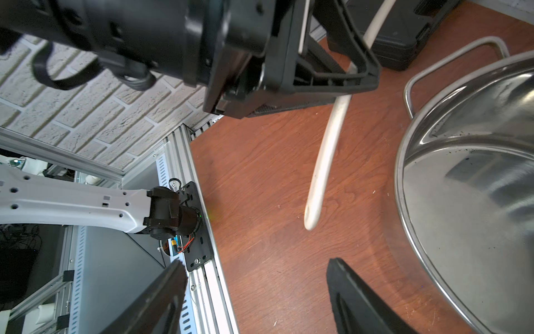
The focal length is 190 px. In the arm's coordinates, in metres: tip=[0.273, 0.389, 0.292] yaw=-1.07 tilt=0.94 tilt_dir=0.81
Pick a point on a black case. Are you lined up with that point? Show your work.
Black case: pixel (405, 43)
Where the gripper would land, going straight down: (320, 258)
Error right in the picture ≈ 0.198 m
Error up in the picture ≈ 0.339 m
Picture right, in the arm's axes = (cos(yaw), sin(yaw)) = (cos(-1.07), sin(-1.07)) = (0.480, -0.877)
Picture up, in the arm's axes = (-sin(yaw), cos(yaw)) = (0.877, 0.480)
Move = error right · picture right + error up · picture up = 0.198 · (0.480, -0.877) + 0.339 · (0.877, 0.480) = (0.392, -0.011) m
Goal = tip + move = (0.273, 0.389) + (0.392, -0.011) = (0.665, 0.378) m
Distance to move = √(0.392² + (-0.011)²) = 0.392 m
Lined up (within 0.02 m)? 0.392 ≥ 0.02, so no
